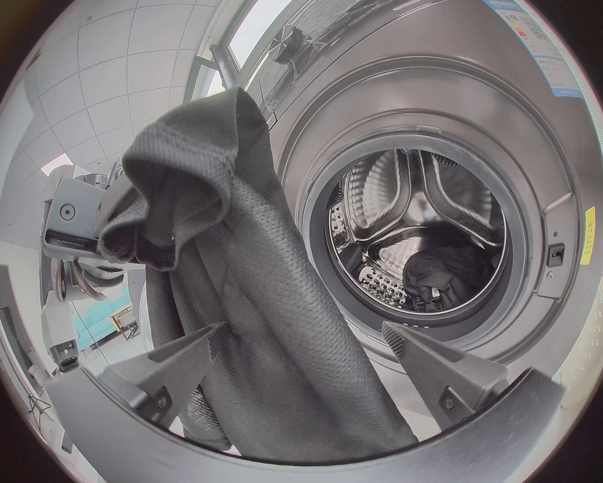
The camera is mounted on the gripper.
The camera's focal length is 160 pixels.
**Question:** how far past the spot at pixel (328,180) is the spot at pixel (416,159), depth-wise
**Answer:** The spot at pixel (416,159) sits 116 mm further back.

**Question:** From where this photo was taken, how far away is the spot at pixel (292,143)?
**Answer:** 216 mm.

**Question:** Tell me if the spot at pixel (290,130) is farther away than the spot at pixel (357,122).
**Answer:** Yes

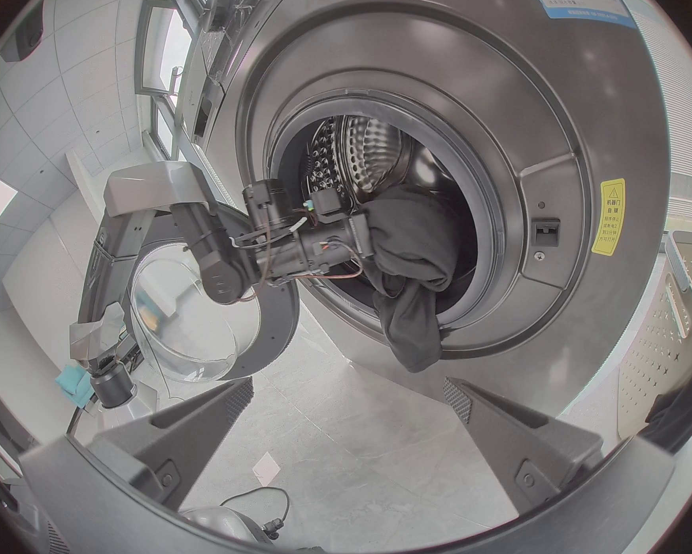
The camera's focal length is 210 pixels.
**Question:** how far past the spot at pixel (308,115) is the spot at pixel (246,271), depth-wise
**Answer:** The spot at pixel (246,271) sits 66 mm further back.

**Question:** From where this photo was taken, how far away is the spot at pixel (168,362)?
**Answer:** 369 mm.

**Question:** Tell me if the spot at pixel (380,366) is farther away than the spot at pixel (483,189).
**Answer:** Yes

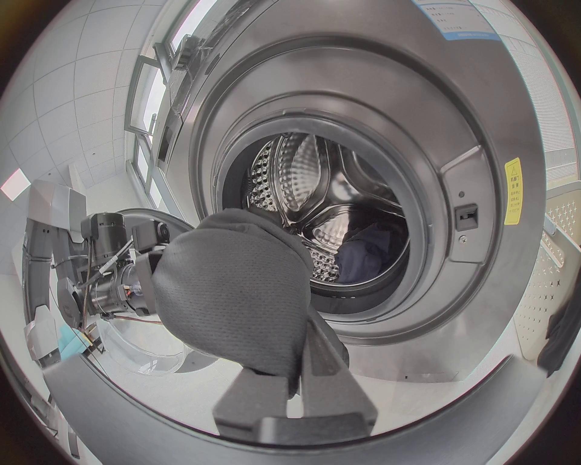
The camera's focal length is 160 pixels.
**Question:** how far past the spot at pixel (231,100) is the spot at pixel (199,203), depth-wise
**Answer:** The spot at pixel (199,203) sits 147 mm further back.

**Question:** From where this photo was taken, how far away is the spot at pixel (388,245)?
**Answer:** 271 mm.

**Question:** Tell me if the spot at pixel (408,316) is farther away than the spot at pixel (303,98).
**Answer:** Yes

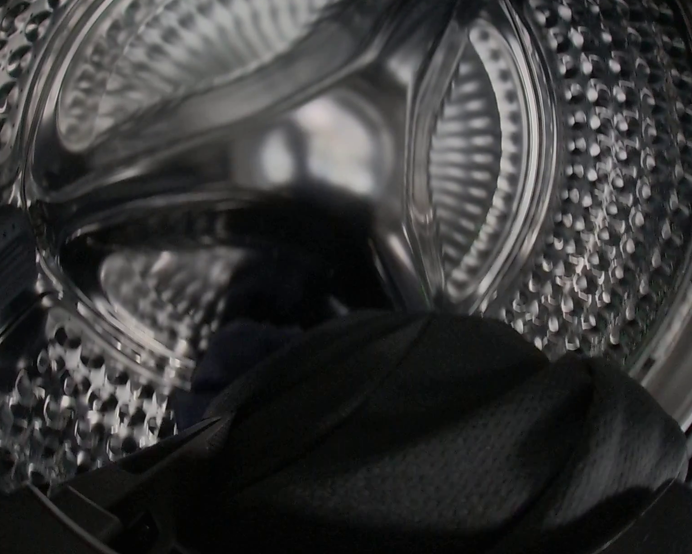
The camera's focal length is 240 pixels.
**Question:** how far past the spot at pixel (175,233) is the spot at pixel (156,351), depth-wise
**Answer:** The spot at pixel (156,351) sits 38 mm further back.

**Question:** From where this photo was taken, how far away is the spot at pixel (193,226)?
**Answer:** 145 mm.

**Question:** Tell me if the spot at pixel (160,391) is farther away than the spot at pixel (224,114).
**Answer:** Yes

